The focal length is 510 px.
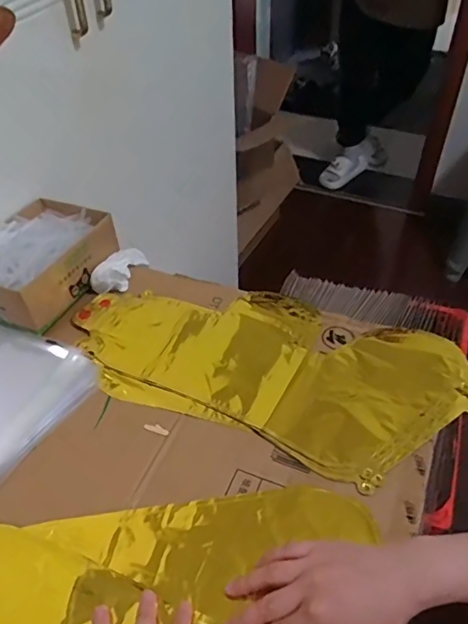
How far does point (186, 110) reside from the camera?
137.5 cm

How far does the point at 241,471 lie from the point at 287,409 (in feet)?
0.279

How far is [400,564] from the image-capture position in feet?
1.203

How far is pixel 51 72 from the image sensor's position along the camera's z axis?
1.322 meters

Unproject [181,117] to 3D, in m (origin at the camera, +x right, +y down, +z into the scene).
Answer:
(-0.139, -0.501, 1.390)

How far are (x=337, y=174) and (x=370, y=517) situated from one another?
2.376 m

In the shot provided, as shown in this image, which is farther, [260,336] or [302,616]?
[260,336]

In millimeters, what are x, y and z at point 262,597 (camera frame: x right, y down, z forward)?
(22, 225, 387)

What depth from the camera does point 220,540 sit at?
0.440 m

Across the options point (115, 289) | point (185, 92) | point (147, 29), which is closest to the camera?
point (115, 289)

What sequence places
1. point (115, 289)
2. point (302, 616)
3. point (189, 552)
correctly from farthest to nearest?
point (115, 289) > point (189, 552) > point (302, 616)

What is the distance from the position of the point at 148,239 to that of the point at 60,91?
0.474 m

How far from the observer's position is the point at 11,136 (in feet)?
4.702

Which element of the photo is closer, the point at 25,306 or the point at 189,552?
the point at 189,552

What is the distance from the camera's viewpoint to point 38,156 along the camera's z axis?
1.472 metres

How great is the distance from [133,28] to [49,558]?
3.797ft

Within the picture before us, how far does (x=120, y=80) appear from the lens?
1.330 metres

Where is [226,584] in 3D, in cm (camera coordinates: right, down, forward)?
(-0.6, 22.8, 41.1)

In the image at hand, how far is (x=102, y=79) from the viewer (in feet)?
4.369

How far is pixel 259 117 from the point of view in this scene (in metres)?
1.676

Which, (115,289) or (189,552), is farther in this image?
(115,289)

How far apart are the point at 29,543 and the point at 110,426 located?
5.34 inches

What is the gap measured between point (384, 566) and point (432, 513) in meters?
0.401
